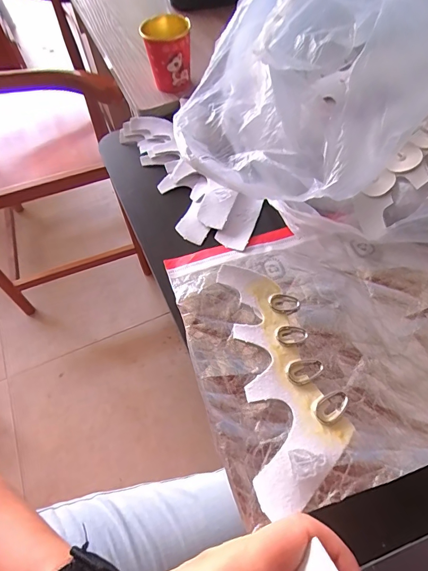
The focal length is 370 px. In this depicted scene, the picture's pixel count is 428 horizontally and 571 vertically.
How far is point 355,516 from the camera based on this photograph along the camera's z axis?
0.26 m

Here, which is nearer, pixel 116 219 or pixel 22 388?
pixel 22 388

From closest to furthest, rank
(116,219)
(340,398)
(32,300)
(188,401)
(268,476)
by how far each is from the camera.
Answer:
(268,476) < (340,398) < (188,401) < (32,300) < (116,219)

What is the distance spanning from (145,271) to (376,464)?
1.05 m

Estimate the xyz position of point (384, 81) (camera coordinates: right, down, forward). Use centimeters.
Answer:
(15.7, -18.8, 35.0)

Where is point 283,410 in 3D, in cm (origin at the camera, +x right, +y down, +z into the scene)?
(5.8, 10.4, 30.9)

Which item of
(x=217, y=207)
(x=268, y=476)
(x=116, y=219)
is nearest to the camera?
(x=268, y=476)

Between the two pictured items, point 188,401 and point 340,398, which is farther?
point 188,401

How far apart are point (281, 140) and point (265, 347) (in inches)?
8.48

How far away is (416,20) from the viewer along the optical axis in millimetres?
325

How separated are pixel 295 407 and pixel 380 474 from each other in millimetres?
75

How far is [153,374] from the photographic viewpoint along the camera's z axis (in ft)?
3.53

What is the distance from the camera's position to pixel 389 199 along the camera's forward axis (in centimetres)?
36.6

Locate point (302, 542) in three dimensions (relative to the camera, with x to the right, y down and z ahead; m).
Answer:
(0.042, 0.123, 0.176)

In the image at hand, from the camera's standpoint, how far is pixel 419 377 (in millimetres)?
314

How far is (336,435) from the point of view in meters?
0.29

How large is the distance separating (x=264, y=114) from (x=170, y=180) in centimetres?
13.2

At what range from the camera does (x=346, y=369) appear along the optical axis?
320 millimetres

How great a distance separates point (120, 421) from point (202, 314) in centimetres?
79.1

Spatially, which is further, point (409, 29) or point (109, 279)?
point (109, 279)

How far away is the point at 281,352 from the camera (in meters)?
0.33

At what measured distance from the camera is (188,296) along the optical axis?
1.194 feet

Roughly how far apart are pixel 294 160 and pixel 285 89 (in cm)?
7.9
